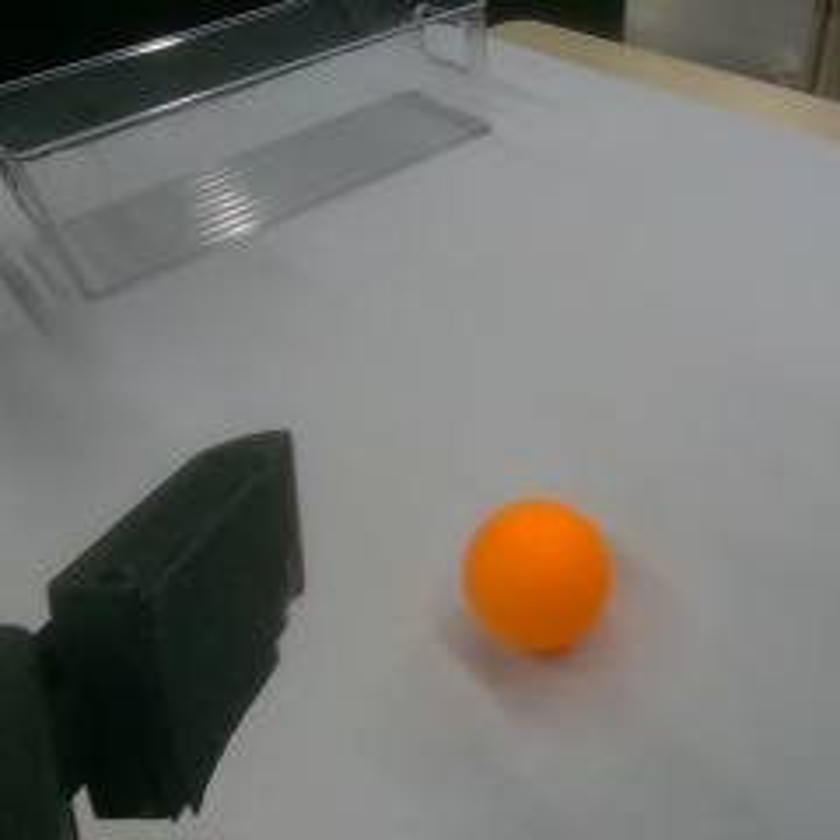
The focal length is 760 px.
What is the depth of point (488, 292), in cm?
34.2
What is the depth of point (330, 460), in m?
0.274
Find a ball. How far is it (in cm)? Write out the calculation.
Location: (537, 575)
Endpoints: (502, 645), (572, 504)
Span in pixels = √((572 − 502)² + (645 − 504)²) = 157 px
True span ≈ 4.1 cm
Depth = focal length × true span ÷ span in pixels = 760 × 4.1 ÷ 157 = 19.8 cm
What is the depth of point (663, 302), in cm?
32.8
